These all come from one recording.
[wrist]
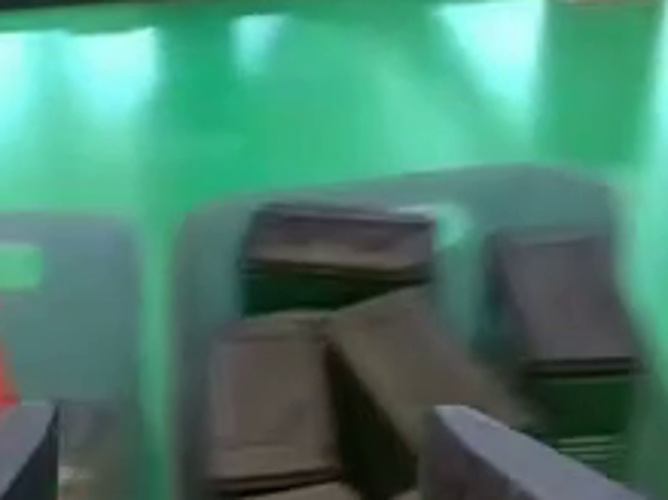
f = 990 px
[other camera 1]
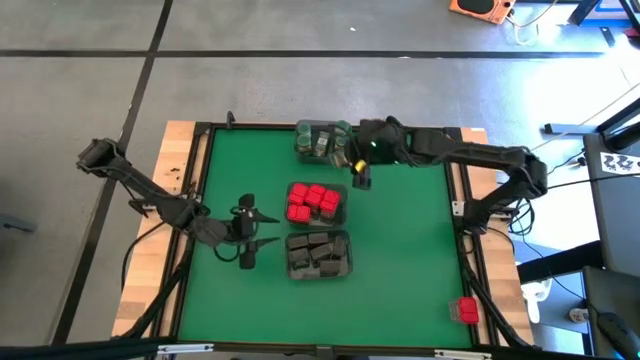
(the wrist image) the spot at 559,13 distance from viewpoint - 60.2 cm
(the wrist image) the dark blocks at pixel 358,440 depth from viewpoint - 24.8 cm
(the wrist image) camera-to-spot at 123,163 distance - 49.7 cm
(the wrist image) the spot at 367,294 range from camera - 28.8 cm
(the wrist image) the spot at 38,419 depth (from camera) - 9.5 cm
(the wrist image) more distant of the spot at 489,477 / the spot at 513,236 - The spot at 513,236
